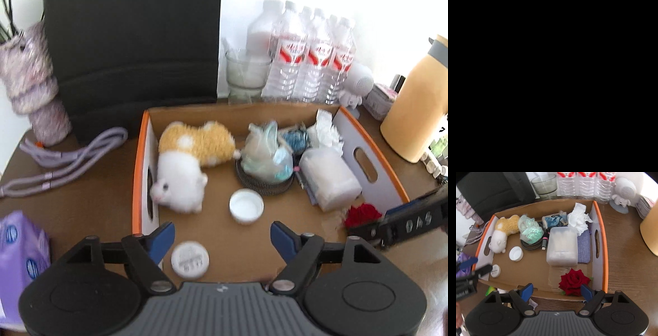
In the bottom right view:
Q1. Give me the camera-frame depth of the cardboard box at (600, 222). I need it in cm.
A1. about 16.5 cm

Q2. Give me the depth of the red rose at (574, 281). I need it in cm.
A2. about 17.3 cm

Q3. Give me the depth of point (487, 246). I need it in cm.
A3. about 23.8 cm

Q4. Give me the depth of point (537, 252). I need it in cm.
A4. about 24.0 cm

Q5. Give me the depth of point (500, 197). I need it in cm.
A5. about 20.8 cm

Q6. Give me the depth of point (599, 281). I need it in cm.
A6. about 14.9 cm

